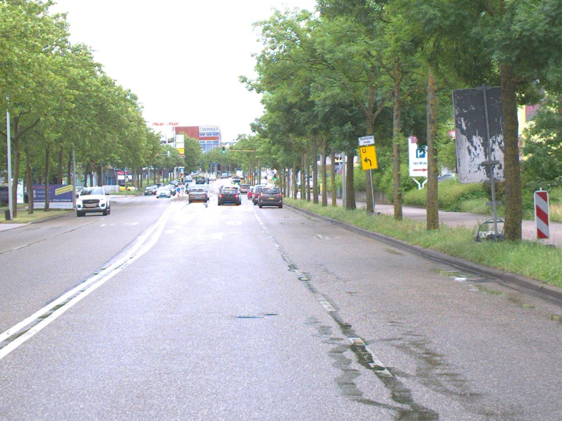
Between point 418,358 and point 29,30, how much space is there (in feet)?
110

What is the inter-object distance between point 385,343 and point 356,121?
49.1 m

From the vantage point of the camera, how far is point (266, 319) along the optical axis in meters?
15.9

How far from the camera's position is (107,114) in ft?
254

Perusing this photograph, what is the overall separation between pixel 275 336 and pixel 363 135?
48.4m

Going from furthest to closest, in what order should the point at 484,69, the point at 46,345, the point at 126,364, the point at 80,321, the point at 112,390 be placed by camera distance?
the point at 484,69 → the point at 80,321 → the point at 46,345 → the point at 126,364 → the point at 112,390

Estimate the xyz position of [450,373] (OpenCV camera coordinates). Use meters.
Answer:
(1.42, 1.36, 11.81)

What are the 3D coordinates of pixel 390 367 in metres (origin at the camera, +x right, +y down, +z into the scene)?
(0.93, 1.33, 11.88)

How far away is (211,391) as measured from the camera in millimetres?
10474

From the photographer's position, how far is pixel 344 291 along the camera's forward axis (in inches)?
804

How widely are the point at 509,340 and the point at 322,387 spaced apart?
12.5 ft

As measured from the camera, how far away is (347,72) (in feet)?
177

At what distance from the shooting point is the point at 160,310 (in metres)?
16.9

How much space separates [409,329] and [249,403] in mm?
5601

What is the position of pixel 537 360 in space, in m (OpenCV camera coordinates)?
(2.28, 1.32, 12.51)

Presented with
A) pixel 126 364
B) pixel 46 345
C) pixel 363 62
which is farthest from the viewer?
pixel 363 62

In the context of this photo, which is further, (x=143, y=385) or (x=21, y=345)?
(x=21, y=345)

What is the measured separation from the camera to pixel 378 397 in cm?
1020

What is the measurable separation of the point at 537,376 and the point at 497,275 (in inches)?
532

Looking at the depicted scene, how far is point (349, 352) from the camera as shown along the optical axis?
12.6 m

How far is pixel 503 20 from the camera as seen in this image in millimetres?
25369

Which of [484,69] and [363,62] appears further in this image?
[363,62]

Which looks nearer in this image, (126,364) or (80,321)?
(126,364)
